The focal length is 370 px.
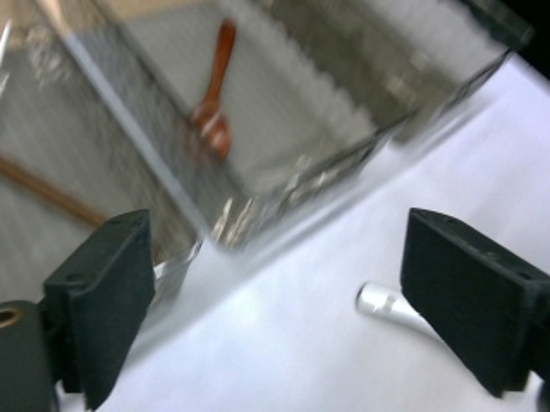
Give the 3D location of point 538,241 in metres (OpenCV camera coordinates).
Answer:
(0.240, 0.032, 0.356)

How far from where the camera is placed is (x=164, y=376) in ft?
0.683

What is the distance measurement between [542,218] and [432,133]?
0.130 metres

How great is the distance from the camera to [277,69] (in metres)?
0.355

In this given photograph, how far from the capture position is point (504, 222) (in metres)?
0.354

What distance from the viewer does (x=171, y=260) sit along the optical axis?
0.540 ft

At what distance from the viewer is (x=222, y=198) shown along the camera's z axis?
0.218 m

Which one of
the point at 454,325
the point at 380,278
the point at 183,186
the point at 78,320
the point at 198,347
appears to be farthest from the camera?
the point at 380,278

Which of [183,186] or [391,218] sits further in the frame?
[391,218]

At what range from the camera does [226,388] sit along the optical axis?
0.216 m

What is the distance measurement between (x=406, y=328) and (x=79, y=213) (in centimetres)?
23.6

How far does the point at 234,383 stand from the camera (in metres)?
0.219

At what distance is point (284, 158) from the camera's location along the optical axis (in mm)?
308

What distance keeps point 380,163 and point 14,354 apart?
1.060 ft

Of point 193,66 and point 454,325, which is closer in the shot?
point 454,325

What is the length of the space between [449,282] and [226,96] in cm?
27.4

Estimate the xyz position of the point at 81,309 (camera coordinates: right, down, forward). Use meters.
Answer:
(-0.033, 0.018, 0.061)
